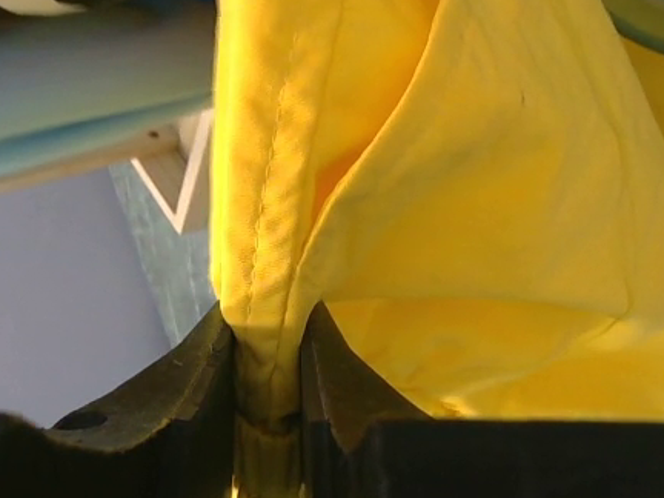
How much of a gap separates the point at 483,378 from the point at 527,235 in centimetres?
5.6

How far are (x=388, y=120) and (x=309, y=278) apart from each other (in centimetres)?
3.9

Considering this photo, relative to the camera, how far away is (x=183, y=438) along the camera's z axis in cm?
6.5

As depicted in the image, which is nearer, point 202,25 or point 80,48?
point 80,48

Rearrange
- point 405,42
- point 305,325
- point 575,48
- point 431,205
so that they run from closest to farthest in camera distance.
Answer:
1. point 305,325
2. point 405,42
3. point 431,205
4. point 575,48

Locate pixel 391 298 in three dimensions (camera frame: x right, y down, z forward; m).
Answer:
(0.018, 0.015, 0.185)

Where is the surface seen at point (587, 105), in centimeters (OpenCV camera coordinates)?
(7.8, -4.4, 18.8)

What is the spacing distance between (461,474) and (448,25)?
12.8cm

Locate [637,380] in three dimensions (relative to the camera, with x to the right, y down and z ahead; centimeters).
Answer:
(11.5, 4.9, 23.5)

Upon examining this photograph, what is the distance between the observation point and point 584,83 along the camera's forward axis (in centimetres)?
18.8

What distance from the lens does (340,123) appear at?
12.5 centimetres

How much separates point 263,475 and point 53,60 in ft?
0.628

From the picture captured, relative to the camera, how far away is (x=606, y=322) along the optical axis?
0.720 ft

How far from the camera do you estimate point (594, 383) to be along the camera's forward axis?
0.771ft

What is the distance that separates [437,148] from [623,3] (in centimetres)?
12.3

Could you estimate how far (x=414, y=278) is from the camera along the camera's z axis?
17.0 cm

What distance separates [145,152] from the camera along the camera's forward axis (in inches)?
23.93

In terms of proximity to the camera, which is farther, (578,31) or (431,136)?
(578,31)

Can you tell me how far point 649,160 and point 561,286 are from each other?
0.052m

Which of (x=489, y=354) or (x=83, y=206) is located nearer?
(x=489, y=354)

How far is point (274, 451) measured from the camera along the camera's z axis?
0.116 meters

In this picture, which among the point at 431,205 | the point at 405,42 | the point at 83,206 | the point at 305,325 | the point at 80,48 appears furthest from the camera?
the point at 83,206

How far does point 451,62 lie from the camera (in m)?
0.142
